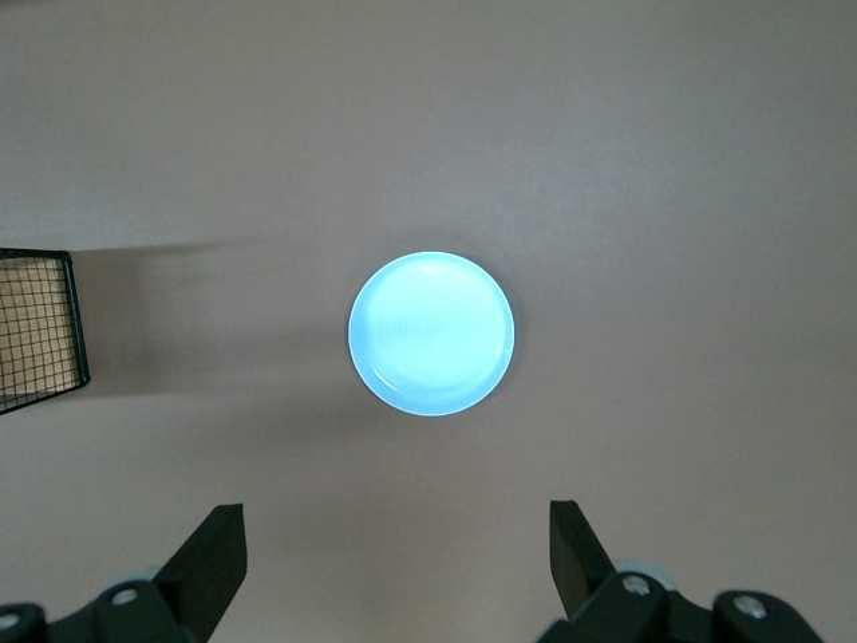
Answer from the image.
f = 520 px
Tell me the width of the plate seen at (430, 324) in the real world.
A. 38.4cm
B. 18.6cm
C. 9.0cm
B

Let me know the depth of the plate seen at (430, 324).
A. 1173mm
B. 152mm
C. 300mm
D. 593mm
D

